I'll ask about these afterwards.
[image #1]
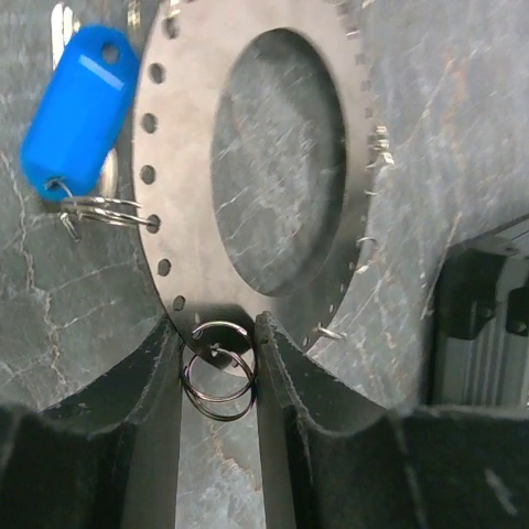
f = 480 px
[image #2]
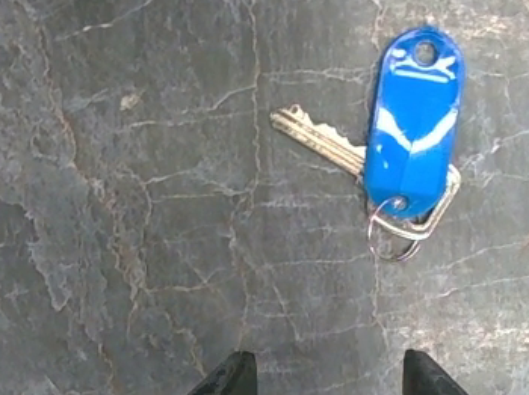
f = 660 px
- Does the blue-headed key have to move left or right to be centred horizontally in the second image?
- Left
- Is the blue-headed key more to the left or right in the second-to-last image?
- Left
